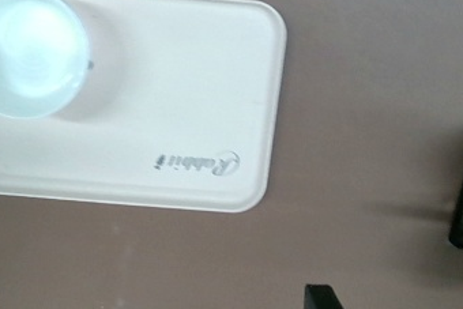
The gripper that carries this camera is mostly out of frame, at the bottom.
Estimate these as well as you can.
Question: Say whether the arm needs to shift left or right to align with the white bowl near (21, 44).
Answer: Left, that's it.

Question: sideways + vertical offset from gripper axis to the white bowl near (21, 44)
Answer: The gripper should go 5.8 inches left and 3.3 inches up.

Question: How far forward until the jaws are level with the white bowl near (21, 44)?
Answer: The white bowl near (21, 44) is 13.7 inches ahead.

